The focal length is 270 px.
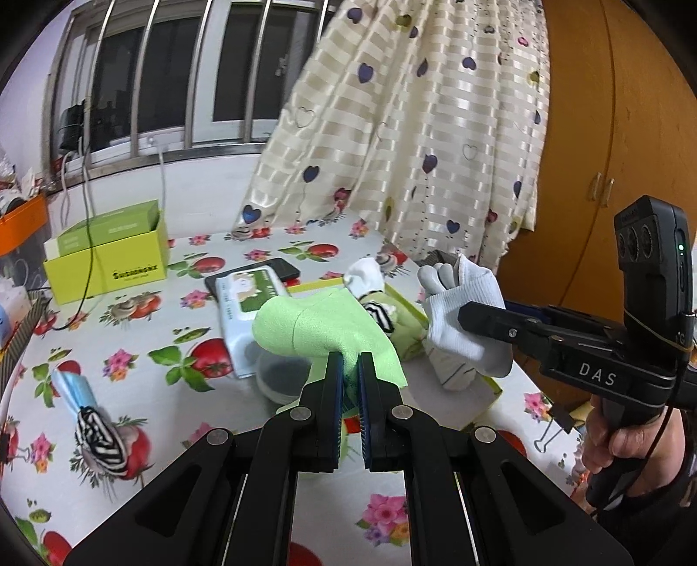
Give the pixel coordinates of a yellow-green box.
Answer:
(109, 257)

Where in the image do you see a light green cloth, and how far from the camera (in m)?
[314,325], 0.131 m

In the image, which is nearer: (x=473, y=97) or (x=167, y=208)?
(x=167, y=208)

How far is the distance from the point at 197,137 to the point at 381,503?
76.0cm

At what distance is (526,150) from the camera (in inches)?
26.27

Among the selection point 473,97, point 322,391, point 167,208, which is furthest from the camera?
point 473,97

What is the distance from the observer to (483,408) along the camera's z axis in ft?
0.851

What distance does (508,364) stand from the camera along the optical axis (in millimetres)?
146

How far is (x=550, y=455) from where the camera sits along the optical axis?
0.679ft

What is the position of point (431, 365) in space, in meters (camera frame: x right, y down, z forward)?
(0.106, 0.091, 0.318)

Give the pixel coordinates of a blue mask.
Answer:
(94, 429)

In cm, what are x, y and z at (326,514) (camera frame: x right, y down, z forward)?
(-1.7, 18.4, 16.5)

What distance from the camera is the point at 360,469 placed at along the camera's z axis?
0.206 metres

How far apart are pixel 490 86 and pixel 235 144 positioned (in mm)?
722

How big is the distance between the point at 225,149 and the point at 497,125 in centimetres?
81.6

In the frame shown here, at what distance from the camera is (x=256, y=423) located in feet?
0.763

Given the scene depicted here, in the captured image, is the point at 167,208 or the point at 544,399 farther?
the point at 167,208

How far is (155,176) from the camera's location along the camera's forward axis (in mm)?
452

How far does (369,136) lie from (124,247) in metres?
0.583

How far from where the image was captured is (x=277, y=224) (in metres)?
0.647

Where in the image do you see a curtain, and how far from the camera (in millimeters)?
[414, 131], 584 millimeters
